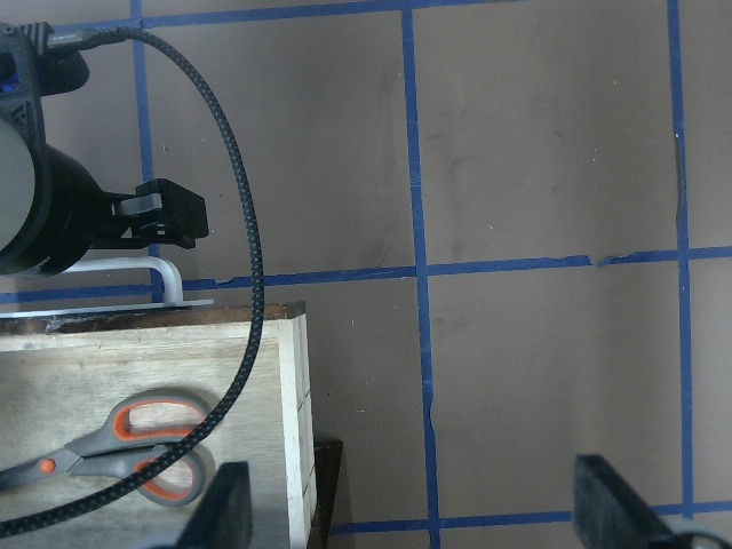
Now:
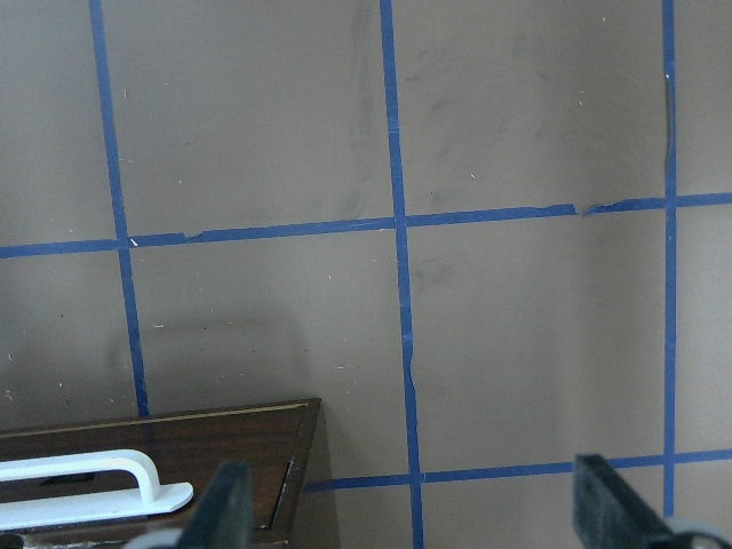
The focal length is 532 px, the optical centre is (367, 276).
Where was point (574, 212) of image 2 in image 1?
[589, 263]
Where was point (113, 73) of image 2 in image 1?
[154, 130]
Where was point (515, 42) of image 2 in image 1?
[531, 104]
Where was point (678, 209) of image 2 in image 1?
[691, 261]
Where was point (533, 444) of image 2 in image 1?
[552, 491]
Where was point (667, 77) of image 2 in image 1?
[676, 136]
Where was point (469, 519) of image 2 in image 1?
out of view
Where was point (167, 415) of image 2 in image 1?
hidden
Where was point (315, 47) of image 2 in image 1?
[343, 107]
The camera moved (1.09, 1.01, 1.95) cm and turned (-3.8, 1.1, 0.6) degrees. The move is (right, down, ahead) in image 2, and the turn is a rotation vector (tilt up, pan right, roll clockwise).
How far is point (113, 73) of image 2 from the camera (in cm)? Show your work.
Same point in image 1: (154, 130)
Lens distortion: small
With the camera's turn undone = (154, 130) rotated by (3.8, -1.1, -0.6) degrees = (136, 92)
Shift in x = 136 − 113 = 23 px
Pixels from centre = 136 − 367 = -231 px
Depth = (focal length × move right − pixels from centre × move ahead) ÷ shift = (532 × 1.09 − (-231) × 1.95) ÷ 23 = (579.88 − (-450.45)) ÷ 23 = 1030.33 ÷ 23 = 44.8 cm
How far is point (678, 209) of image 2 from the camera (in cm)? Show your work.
Same point in image 1: (691, 261)
Lens distortion: small
With the camera's turn undone = (691, 261) rotated by (3.8, -1.1, -0.6) degrees = (678, 223)
Shift in y = 223 − 209 = 14 px
Pixels from centre = 223 − 276 = -53 px
Depth = (focal length × move down − pixels from centre × move ahead) ÷ shift = (532 × 1.01 − (-53) × 1.95) ÷ 14 = (537.32 − (-103.35)) ÷ 14 = 640.67 ÷ 14 = 45.8 cm
